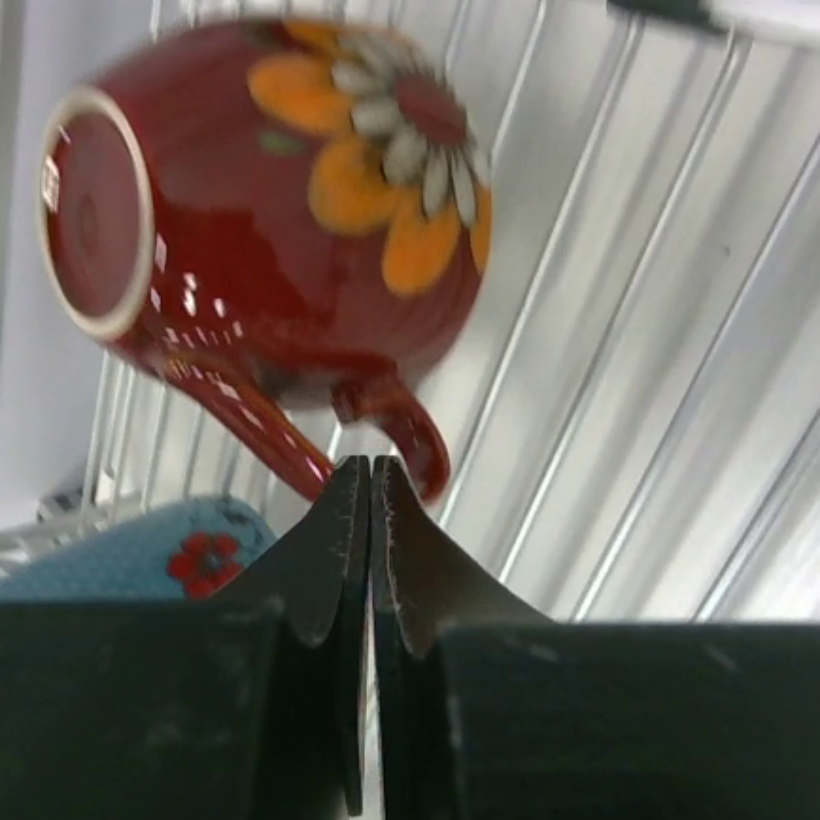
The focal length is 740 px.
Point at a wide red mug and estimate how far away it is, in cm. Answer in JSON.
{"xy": [282, 210], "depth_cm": 15.4}
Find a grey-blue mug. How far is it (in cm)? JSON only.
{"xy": [157, 550], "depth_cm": 24.4}
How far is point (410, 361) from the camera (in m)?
0.183
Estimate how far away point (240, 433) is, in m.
0.171
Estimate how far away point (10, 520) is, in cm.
51.0
